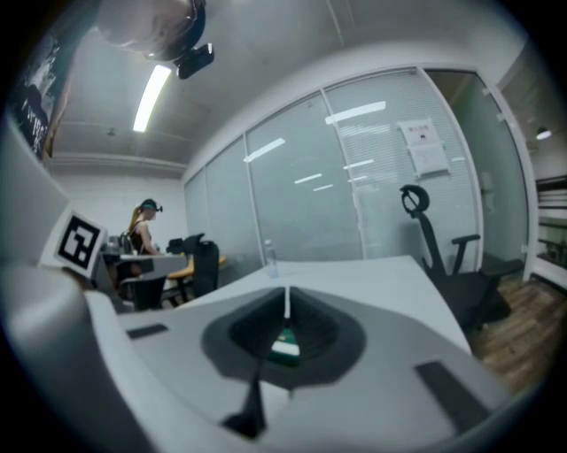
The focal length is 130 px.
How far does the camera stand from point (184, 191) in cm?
271.7

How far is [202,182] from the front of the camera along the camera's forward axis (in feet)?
7.189

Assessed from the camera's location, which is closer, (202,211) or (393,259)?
(393,259)

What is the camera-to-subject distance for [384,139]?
82.4 cm

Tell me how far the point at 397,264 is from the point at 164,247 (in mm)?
3658

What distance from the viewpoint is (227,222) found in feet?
6.042

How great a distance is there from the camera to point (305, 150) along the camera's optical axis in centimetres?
117.6

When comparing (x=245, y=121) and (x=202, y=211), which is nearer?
(x=245, y=121)

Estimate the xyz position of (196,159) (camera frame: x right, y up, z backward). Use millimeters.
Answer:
(-1945, 1363, -2349)

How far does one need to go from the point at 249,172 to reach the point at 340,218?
119.4cm

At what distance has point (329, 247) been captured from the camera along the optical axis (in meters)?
1.141

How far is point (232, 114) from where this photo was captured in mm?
1693

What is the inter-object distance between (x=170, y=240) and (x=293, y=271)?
3.058 m

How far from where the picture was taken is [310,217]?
1209mm

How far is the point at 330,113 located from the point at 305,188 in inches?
30.67

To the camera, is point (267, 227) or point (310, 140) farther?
point (267, 227)

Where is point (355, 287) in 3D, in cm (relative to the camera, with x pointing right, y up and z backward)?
(28.6, -26.8, -49.0)
